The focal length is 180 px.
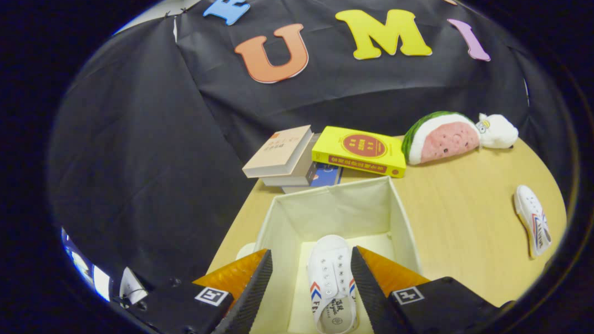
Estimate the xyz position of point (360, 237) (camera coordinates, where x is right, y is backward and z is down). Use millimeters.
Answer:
(125, -314, 161)

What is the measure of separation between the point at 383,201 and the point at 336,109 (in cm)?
54.9

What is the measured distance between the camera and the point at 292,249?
29.6 cm

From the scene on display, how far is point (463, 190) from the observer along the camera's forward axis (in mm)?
296

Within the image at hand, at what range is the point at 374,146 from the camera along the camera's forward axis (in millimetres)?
478

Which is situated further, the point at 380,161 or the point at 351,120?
the point at 351,120

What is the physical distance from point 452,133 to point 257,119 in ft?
2.508

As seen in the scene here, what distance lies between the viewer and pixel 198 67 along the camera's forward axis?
25.42 inches

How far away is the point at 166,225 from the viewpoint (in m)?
0.582

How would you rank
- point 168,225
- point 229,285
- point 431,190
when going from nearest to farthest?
point 229,285 < point 431,190 < point 168,225

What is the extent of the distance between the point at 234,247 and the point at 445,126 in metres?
0.703

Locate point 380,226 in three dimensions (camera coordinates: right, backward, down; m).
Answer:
(0.153, -0.288, 0.125)

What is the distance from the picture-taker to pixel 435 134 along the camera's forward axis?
375mm

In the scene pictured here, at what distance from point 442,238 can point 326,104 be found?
2.176 ft

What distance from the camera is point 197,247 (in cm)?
67.4

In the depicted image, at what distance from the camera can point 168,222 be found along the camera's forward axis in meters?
0.592

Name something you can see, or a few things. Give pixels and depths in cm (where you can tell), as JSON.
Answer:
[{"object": "open cream fabric storage box", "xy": [285, 218], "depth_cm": 29.6}, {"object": "small white plush", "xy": [498, 130]}, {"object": "yellow book", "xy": [361, 151], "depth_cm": 46.4}, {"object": "watermelon plush", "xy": [441, 137], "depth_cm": 36.9}]

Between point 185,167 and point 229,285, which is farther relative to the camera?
point 185,167
